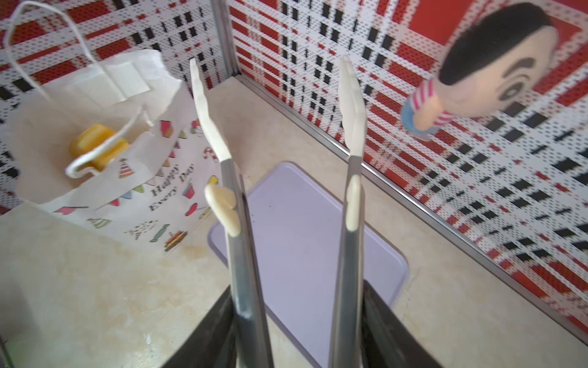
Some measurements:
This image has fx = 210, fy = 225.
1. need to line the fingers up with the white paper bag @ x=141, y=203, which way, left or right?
Should be left.
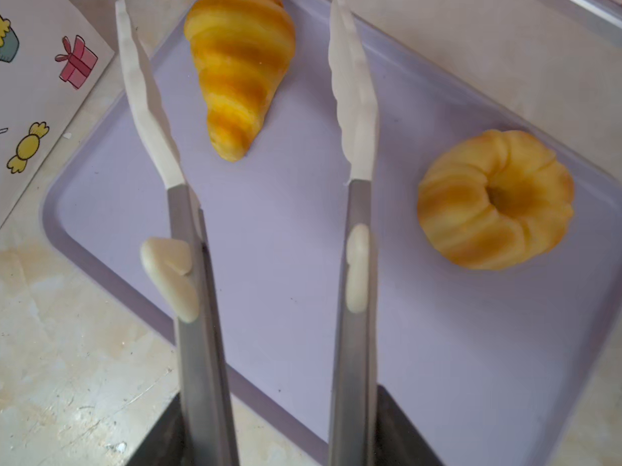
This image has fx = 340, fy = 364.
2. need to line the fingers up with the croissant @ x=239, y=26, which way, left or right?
Should be left.
